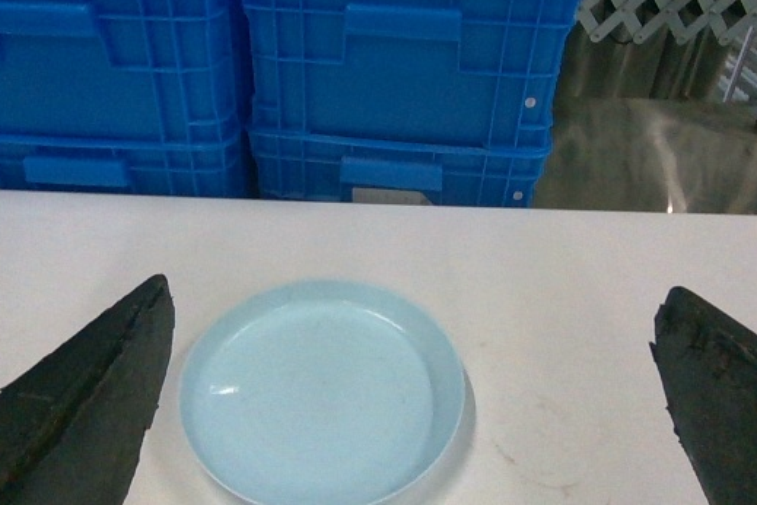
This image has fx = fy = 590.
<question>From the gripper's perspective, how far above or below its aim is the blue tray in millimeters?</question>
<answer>251 mm down</answer>
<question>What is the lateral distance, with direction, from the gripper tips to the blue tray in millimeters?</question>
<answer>36 mm left</answer>
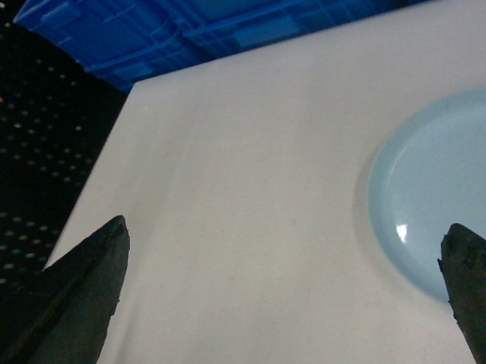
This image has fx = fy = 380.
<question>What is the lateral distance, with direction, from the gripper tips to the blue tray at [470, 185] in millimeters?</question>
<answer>165 mm right</answer>
